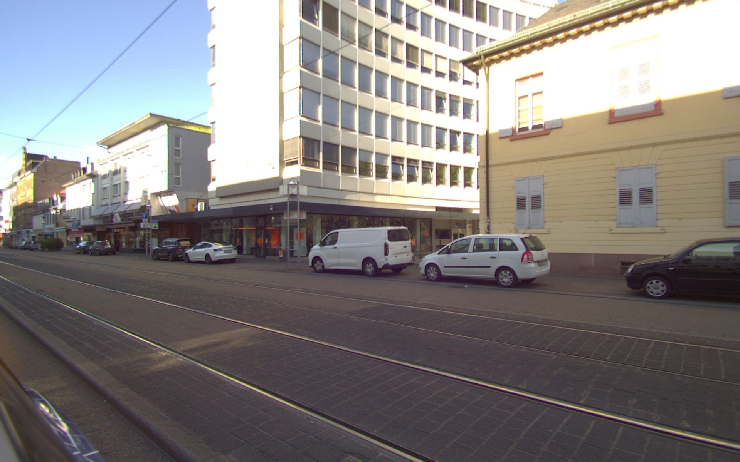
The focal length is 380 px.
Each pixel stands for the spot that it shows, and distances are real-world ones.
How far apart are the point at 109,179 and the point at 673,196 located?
57.6 m

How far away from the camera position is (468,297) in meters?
10.2

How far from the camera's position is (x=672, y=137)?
40.6ft

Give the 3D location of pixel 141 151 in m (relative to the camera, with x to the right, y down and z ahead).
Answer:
(-25.50, -8.74, 44.04)

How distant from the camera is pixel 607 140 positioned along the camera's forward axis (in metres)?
13.6

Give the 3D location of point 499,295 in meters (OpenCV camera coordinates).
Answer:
(3.73, 1.76, 10.65)

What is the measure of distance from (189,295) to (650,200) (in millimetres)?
14463

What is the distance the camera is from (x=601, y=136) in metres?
13.7

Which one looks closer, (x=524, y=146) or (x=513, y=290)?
(x=513, y=290)

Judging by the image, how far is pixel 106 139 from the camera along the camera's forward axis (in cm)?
5072

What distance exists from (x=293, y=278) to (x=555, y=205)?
1061 centimetres

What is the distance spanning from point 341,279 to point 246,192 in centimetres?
1606

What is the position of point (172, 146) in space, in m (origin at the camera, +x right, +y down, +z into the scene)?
(-19.30, -8.19, 38.73)

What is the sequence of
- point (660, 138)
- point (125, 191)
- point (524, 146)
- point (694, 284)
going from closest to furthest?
point (694, 284), point (660, 138), point (524, 146), point (125, 191)

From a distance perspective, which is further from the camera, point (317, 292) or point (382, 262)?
point (382, 262)

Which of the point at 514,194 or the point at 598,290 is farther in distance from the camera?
the point at 514,194

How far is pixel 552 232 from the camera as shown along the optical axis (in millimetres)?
14735

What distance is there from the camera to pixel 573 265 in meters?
14.2

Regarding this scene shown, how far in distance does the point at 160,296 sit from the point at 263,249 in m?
18.5

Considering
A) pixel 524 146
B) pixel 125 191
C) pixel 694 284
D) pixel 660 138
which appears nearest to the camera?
pixel 694 284

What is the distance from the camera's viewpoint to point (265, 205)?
2775 cm

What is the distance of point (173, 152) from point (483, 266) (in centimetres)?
3621

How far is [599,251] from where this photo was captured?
1373 centimetres
